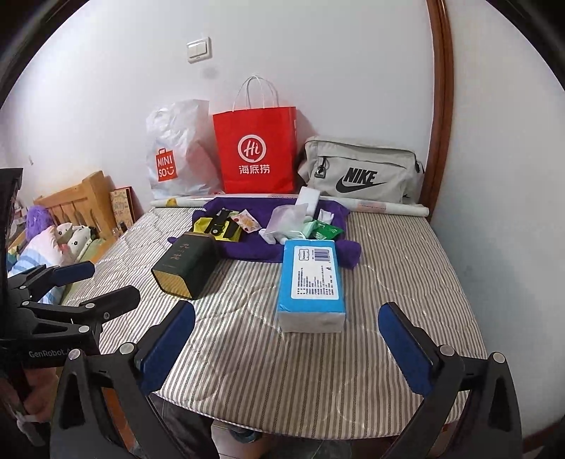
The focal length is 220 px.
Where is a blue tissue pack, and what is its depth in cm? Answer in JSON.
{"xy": [310, 305], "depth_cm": 27.0}
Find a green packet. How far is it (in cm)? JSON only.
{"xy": [322, 230], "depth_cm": 44.3}
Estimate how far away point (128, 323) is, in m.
0.297
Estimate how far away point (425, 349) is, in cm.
6.5
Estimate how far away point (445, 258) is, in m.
0.411
